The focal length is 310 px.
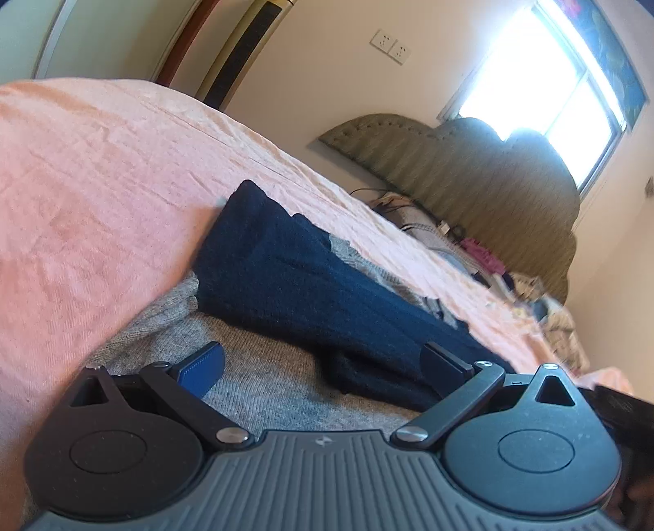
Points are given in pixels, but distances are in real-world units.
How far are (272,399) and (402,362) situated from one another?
0.108 metres

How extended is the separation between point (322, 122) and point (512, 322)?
1.042 meters

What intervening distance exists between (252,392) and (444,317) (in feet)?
0.996

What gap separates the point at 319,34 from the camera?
971 mm

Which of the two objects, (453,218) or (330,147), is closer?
(330,147)

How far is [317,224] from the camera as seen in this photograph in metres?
0.368

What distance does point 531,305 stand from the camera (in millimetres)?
1178

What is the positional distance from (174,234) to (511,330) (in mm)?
668

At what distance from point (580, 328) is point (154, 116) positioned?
2699 millimetres

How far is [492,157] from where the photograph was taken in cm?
124.0

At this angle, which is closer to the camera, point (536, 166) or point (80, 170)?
point (80, 170)

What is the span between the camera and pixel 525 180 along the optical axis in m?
1.293

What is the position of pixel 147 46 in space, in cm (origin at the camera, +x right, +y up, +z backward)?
(-66.0, 85.8, -78.1)

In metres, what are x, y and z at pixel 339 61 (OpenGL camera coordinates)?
(0.074, 0.869, -1.040)

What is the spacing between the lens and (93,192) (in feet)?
0.547

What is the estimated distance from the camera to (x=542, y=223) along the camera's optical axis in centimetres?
142.4

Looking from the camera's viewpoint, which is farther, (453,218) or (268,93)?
(453,218)

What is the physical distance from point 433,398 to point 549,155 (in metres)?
1.674

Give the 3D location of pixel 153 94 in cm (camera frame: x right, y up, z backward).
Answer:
(-28.8, 30.6, -40.2)

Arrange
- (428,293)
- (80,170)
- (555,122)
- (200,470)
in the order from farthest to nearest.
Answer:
(555,122), (428,293), (80,170), (200,470)

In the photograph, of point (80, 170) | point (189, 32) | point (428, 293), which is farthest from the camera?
point (189, 32)

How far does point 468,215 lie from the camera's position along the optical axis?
55.14 inches

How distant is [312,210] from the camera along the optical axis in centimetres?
39.5
